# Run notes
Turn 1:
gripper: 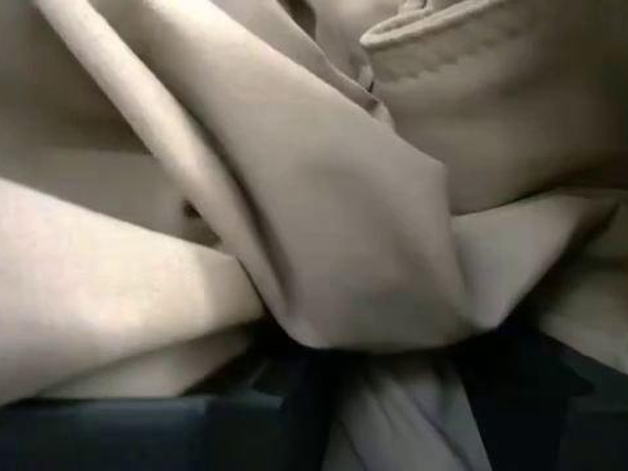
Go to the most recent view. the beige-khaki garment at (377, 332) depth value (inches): 3.2
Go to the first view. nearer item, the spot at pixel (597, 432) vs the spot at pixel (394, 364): spot at pixel (597, 432)
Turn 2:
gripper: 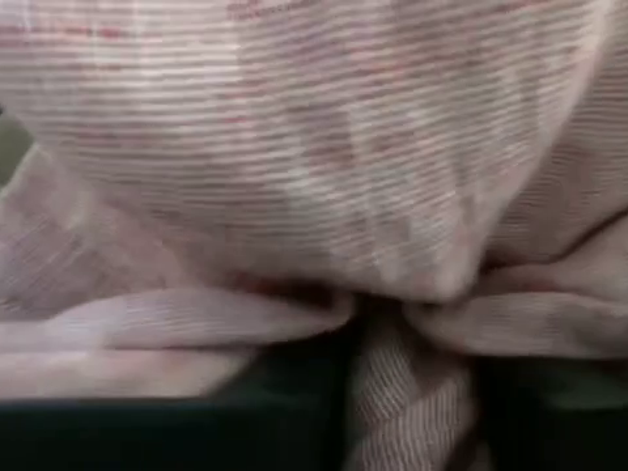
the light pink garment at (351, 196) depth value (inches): 2.5
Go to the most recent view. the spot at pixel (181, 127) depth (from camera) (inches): 2.4
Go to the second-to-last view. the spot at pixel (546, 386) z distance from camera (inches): 2.4
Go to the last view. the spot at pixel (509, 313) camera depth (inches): 2.7
